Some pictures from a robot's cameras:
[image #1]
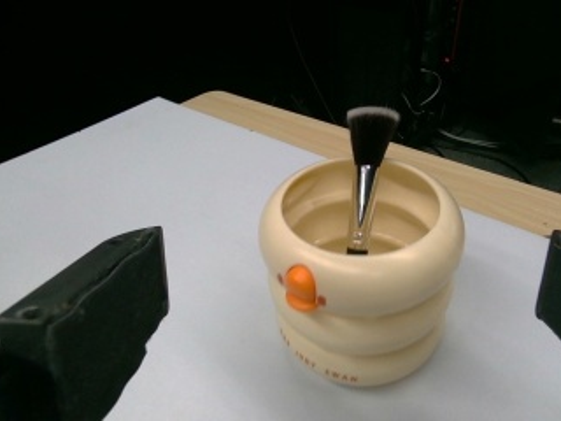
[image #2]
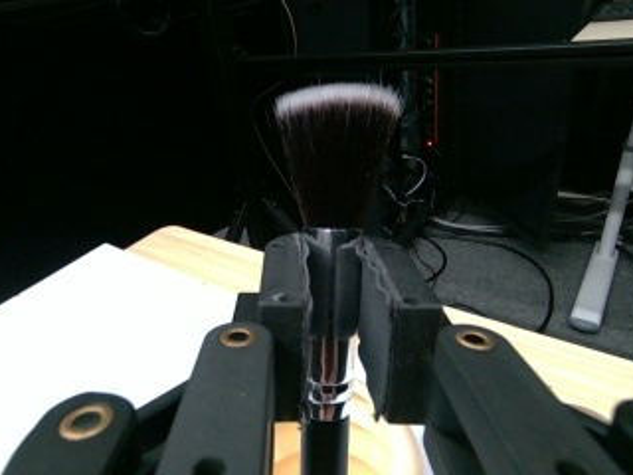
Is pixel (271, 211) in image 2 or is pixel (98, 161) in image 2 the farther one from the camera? Pixel (271, 211) in image 2
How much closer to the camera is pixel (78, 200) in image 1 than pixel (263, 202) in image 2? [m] 1.034 meters
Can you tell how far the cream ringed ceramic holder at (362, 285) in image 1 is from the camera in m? About 0.156 meters
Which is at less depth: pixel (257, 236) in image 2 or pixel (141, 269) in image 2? Pixel (141, 269) in image 2
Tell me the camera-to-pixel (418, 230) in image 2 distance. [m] About 1.651 meters
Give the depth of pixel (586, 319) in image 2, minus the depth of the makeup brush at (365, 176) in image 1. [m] 0.986 meters
